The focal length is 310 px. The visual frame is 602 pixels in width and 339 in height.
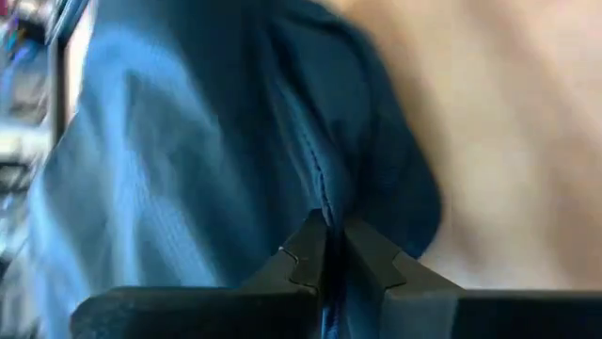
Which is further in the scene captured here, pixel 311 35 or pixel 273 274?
pixel 311 35

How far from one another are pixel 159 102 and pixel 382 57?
0.414ft

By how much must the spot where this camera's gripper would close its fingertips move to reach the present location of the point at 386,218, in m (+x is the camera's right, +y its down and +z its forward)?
(0.028, 0.002, 0.029)

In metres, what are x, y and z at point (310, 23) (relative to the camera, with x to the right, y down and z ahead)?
(0.004, -0.078, 0.159)

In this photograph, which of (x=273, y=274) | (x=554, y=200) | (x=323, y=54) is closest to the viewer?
(x=273, y=274)

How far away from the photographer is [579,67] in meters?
0.122

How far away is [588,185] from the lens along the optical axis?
11.8cm

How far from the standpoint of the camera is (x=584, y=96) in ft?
0.396

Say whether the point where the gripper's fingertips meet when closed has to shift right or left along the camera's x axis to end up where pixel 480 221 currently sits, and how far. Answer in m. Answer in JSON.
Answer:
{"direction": "right", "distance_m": 0.071}

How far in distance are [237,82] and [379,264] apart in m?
0.119

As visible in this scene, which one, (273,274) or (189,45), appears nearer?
(273,274)

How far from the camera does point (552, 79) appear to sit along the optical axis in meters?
0.127

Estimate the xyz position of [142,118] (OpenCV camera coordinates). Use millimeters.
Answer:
(-86, -29, 162)

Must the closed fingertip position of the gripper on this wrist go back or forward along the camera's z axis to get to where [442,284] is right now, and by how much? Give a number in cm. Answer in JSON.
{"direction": "back", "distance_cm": 5.1}

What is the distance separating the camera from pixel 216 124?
145 millimetres

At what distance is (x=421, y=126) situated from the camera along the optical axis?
159 millimetres

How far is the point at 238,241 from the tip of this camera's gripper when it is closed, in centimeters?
5.1

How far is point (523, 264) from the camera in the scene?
12.8 cm

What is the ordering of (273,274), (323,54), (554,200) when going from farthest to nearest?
(323,54) > (554,200) > (273,274)

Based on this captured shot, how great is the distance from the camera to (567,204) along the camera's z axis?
0.398ft

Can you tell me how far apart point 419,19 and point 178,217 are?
16.2cm

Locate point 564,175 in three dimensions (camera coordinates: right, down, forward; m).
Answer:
(0.106, 0.001, 0.122)

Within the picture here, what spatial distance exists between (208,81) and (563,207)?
165 millimetres

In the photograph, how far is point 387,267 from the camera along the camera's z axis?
0.214 ft

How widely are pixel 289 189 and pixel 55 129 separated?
24.04 inches

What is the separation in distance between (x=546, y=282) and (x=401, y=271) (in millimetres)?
102
